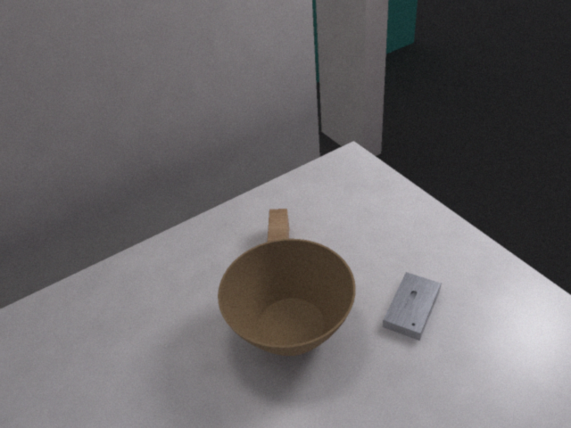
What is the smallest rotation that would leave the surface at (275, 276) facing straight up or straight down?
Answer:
62°
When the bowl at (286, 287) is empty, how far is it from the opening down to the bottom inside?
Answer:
8 centimetres
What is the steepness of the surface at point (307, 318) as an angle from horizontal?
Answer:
0°
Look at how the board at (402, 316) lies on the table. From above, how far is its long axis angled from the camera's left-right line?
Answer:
62°
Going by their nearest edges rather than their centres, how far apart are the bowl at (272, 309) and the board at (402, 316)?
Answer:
6 centimetres
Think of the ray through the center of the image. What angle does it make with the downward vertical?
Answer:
47°
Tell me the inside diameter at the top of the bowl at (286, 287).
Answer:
17 centimetres
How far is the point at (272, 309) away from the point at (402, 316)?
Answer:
18 centimetres
